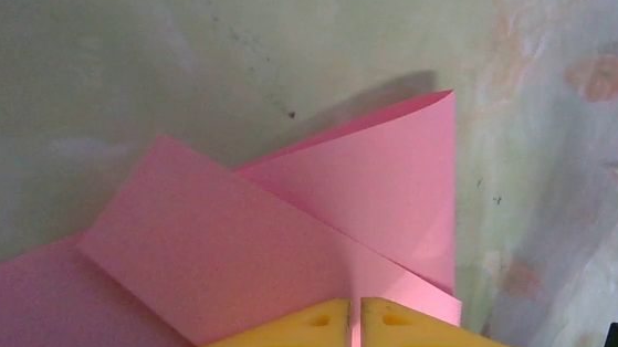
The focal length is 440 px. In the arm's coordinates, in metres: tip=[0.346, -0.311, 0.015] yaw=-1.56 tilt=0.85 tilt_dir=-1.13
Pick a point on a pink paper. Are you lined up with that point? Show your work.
Pink paper: pixel (81, 346)
Spot straight below the gripper: (355, 291)
Error right in the image ≈ -0.052 m
Error up in the image ≈ 0.010 m (measured parallel to the ground, though from here the point appears below the landing spot)
Image right, in the arm's axes = (cos(yaw), sin(yaw)) = (cos(-1.56), sin(-1.56)) = (0.011, -1.000)
Image up, in the arm's axes = (-sin(yaw), cos(yaw)) = (1.000, 0.011)
Move = error right · image right + error up · image up = -0.052 · (0.011, -1.000) + 0.010 · (1.000, 0.011) = (0.009, 0.052) m
Goal = tip + move = (0.346, -0.311) + (0.009, 0.052) = (0.355, -0.259) m
Length of the move = √(0.009² + 0.052²) = 0.053 m
Lined up (within 0.02 m)? 0.053 ≥ 0.02, so no
